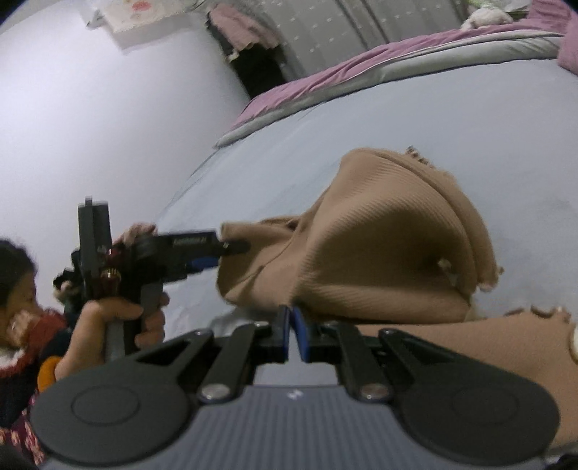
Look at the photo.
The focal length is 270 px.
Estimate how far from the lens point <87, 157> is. approximately 126.7 centimeters
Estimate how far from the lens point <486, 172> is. approximately 27.9 centimeters
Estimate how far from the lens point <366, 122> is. approximately 60.5 centimeters
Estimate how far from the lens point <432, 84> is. approximately 59.8 centimeters
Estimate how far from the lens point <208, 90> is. approximately 201.7 centimeters
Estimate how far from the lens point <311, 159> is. approximately 59.9 centimeters
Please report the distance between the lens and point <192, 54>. approximately 187.2 centimeters
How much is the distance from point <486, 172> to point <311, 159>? approximately 39.8 centimeters
